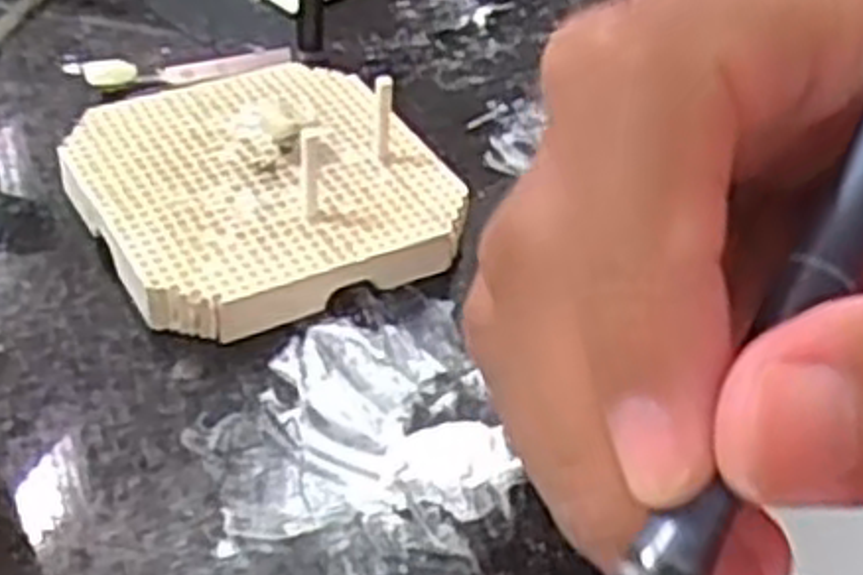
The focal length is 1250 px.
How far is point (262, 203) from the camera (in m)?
0.24
